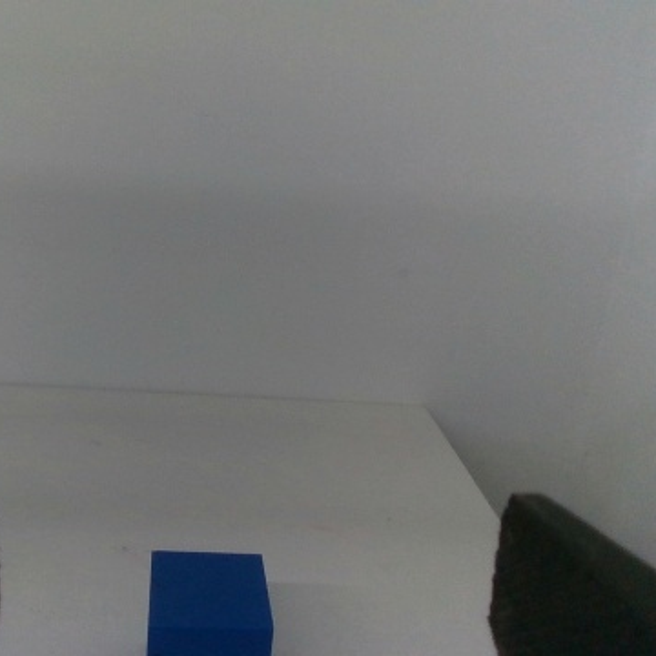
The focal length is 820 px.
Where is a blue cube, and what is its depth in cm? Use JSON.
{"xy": [210, 620], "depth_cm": 32.9}
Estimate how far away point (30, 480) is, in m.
0.522
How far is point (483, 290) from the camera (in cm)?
65.9
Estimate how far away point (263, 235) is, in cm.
63.9
